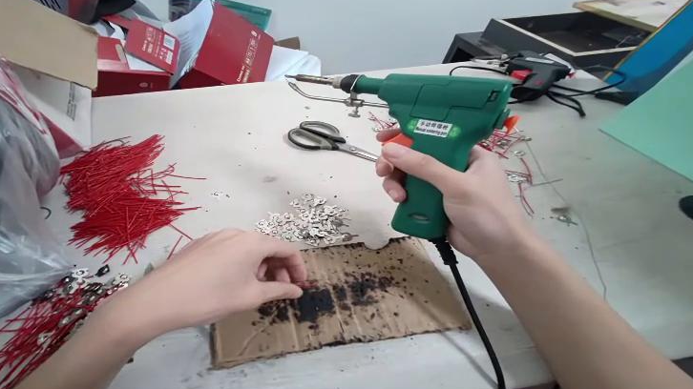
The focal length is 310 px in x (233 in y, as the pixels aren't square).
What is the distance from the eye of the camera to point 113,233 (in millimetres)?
280

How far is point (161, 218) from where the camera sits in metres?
0.301

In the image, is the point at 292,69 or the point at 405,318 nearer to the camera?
the point at 405,318

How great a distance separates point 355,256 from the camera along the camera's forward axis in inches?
11.76

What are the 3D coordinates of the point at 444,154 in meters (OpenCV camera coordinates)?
(0.068, -0.038, 0.239)

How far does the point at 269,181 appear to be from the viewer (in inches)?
14.29

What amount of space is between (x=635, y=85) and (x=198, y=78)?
2.995 ft

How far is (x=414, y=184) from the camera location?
250mm

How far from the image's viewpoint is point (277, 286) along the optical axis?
0.224 meters

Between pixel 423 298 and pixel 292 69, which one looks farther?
pixel 292 69

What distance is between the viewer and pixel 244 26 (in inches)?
35.98

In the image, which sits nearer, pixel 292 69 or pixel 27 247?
pixel 27 247

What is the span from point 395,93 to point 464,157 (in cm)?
8.2

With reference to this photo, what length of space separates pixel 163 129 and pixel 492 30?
988 mm

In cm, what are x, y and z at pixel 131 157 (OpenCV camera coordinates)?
(-27.9, -6.5, 35.3)

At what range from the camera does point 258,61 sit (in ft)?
3.121

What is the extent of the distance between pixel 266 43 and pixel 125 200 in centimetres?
96.0

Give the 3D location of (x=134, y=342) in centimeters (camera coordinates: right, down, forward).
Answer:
(-11.9, 11.1, 15.1)

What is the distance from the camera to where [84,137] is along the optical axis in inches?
14.22

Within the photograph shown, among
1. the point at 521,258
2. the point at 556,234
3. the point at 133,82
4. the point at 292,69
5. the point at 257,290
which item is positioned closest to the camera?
the point at 257,290

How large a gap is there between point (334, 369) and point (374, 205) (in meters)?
0.205

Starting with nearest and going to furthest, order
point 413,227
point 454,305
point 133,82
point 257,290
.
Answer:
point 257,290 → point 413,227 → point 454,305 → point 133,82

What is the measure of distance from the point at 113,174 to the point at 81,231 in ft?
0.317
